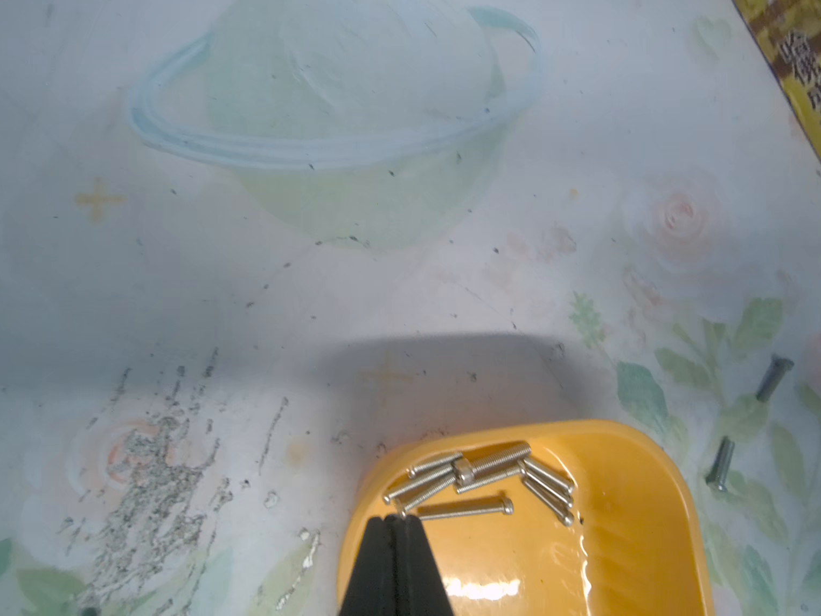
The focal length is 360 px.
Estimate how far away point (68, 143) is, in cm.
20.3
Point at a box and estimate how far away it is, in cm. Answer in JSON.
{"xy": [811, 33], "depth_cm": 27.2}
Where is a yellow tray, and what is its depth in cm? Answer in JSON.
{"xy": [625, 563], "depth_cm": 19.6}
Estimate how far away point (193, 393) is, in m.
0.20
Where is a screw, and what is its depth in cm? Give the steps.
Location: (718, 475)
Edge pixels: (714, 489), (724, 436)
Size in pixels = √((724 - 714)² + (489 - 436)²) = 54 px
Physical size ≈ 3.5 cm
Distance = focal length × physical size / size in pixels = 360 × 3.5 / 54 = 23.3 cm
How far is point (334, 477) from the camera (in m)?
0.20
